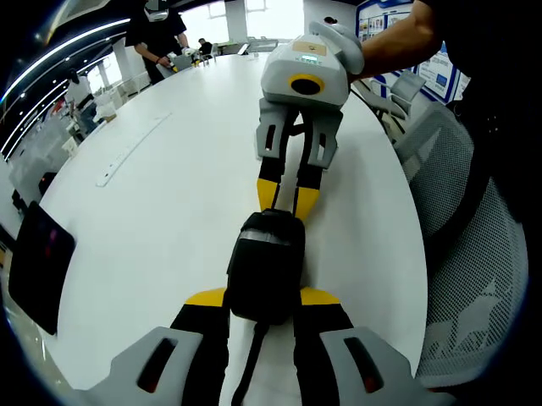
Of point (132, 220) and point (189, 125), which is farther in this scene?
point (189, 125)

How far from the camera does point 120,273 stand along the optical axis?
173 mm

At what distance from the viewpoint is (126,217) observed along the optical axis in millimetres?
225

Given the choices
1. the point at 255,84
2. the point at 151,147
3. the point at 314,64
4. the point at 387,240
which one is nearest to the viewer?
the point at 314,64

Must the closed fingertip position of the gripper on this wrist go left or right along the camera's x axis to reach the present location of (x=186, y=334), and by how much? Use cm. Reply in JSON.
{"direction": "left", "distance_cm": 3.6}

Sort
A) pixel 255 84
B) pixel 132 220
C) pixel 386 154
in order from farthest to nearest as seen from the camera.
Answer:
1. pixel 255 84
2. pixel 386 154
3. pixel 132 220

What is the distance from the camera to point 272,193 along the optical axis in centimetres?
18.0

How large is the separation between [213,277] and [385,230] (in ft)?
0.738

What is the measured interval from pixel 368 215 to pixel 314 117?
0.147 meters

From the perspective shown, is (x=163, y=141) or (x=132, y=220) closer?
(x=132, y=220)

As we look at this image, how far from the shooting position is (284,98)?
139mm

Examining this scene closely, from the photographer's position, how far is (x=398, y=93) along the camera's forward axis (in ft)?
4.317

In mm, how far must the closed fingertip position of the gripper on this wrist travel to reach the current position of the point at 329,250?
104

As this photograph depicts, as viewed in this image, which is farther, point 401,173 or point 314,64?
point 401,173

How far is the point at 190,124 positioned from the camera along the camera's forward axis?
374mm

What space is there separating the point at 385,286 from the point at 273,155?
19.9 centimetres

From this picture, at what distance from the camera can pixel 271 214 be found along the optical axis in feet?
0.386

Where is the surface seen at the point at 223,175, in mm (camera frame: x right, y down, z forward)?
(-66, -47, 264)

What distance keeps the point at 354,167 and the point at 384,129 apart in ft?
0.714

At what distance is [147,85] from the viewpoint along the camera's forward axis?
328.9 centimetres

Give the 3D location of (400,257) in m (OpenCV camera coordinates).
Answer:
(0.175, 0.067, 0.179)

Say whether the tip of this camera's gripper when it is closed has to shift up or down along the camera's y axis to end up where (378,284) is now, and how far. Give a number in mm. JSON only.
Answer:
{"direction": "down", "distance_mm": 34}

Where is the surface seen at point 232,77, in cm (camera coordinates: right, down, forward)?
(-15.1, -57.6, 64.0)

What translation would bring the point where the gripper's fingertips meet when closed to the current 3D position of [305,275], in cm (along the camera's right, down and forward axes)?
(3.8, 1.6, 6.4)

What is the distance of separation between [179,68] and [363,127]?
1.505 metres

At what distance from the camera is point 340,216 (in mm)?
218

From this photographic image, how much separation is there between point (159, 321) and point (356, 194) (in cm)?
30.5
